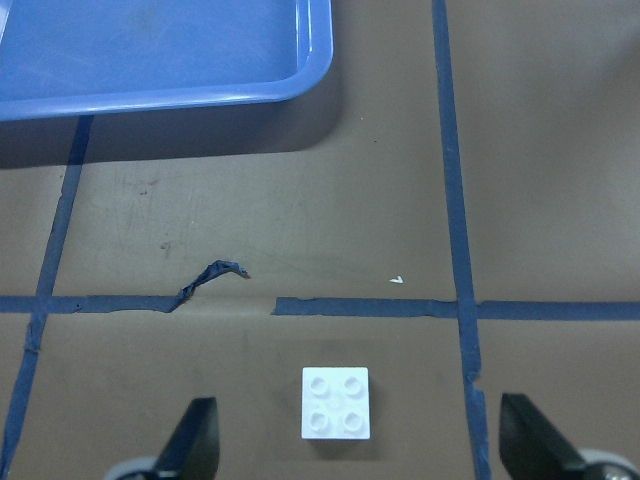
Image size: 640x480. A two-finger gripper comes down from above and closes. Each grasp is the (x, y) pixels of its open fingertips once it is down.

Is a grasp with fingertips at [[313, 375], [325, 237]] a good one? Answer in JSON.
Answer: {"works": false, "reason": "finger_hits_object"}

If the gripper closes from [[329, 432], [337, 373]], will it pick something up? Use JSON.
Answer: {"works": false, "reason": "too_narrow"}

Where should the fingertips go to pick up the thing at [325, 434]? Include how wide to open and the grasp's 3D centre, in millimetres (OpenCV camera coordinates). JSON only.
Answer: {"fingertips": [[282, 402], [389, 402]], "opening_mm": 53, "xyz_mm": [7, 81, 231]}

